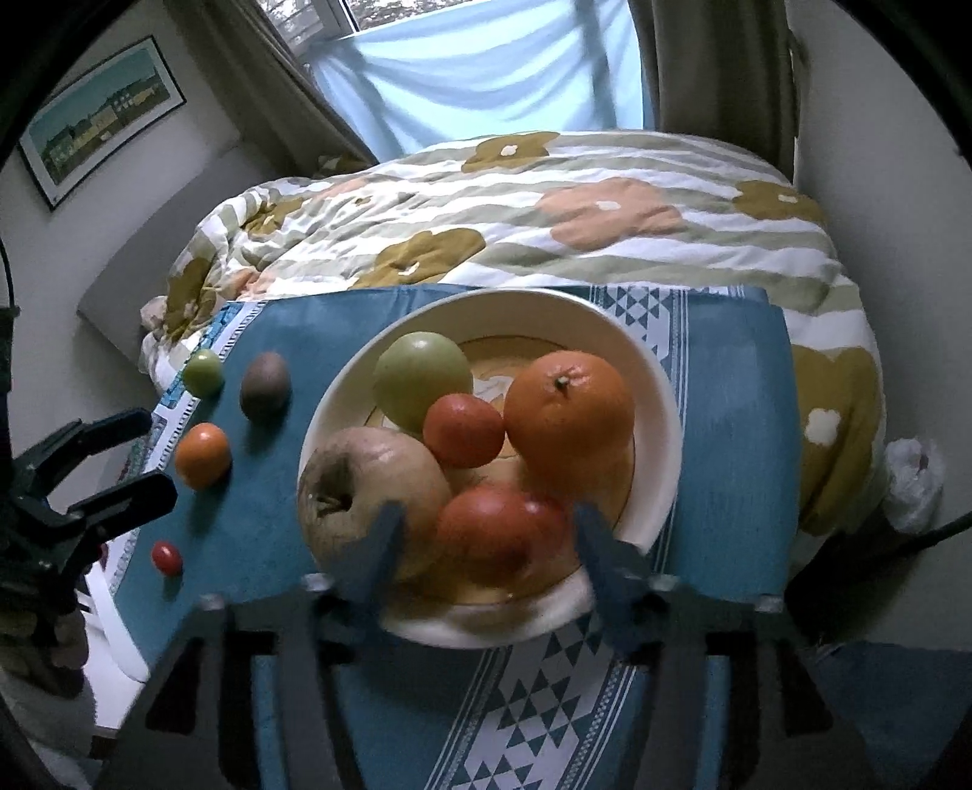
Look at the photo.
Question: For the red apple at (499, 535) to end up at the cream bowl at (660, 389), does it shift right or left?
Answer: right

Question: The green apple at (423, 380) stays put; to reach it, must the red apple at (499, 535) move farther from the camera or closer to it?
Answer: farther

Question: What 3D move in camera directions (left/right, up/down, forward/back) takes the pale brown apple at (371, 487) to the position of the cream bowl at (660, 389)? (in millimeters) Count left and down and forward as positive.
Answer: -123, -39, 25

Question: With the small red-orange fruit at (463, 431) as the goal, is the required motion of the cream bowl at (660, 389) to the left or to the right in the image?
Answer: left

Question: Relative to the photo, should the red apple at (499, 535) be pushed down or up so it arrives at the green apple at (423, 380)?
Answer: up

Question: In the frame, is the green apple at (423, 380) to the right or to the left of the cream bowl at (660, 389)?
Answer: left

